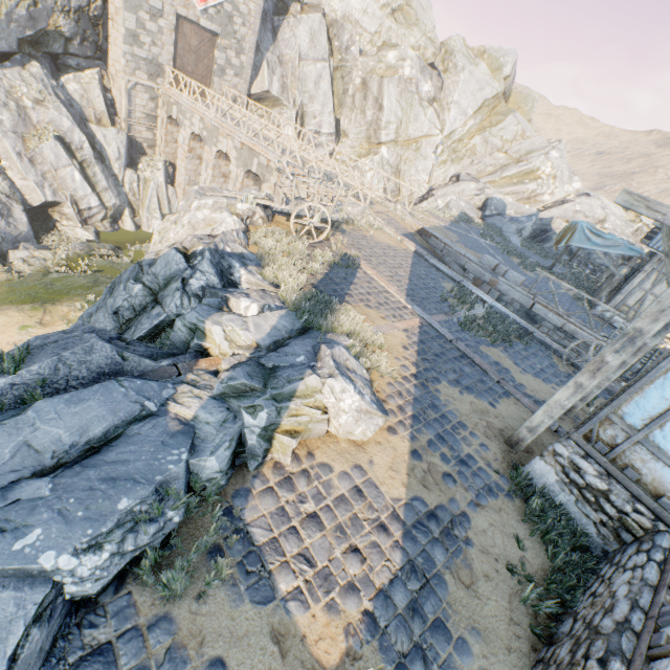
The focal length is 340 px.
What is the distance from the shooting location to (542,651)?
3510 mm

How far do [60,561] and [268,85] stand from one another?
109 ft

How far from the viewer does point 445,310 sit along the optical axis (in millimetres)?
9898

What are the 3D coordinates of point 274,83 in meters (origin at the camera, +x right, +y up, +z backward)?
(-4.93, 20.63, -27.45)

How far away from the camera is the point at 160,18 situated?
797 inches

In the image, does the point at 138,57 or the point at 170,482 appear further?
the point at 138,57

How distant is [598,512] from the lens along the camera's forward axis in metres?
4.73

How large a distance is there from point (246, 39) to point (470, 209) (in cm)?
2066

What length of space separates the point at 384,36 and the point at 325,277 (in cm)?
3341

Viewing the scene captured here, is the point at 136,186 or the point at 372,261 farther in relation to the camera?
the point at 136,186

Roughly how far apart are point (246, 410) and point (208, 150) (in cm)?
2226

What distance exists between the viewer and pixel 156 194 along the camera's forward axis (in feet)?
76.9

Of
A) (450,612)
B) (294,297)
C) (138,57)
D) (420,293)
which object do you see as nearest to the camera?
(450,612)

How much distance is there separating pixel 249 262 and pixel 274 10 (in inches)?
1218

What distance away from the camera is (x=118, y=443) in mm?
3447

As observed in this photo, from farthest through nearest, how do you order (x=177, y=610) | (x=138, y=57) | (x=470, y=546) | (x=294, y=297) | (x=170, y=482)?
(x=138, y=57), (x=294, y=297), (x=470, y=546), (x=170, y=482), (x=177, y=610)

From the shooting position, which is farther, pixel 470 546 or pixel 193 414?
pixel 470 546

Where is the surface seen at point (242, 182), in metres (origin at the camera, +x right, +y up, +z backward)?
(-5.54, 9.12, -20.05)

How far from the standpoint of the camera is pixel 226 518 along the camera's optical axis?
3266 millimetres

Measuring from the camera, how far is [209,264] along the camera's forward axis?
6551 mm

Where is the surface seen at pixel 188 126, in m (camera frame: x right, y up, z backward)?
(-9.50, 13.58, -21.78)

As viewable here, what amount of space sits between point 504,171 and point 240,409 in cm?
3332

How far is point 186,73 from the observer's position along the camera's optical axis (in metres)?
23.1
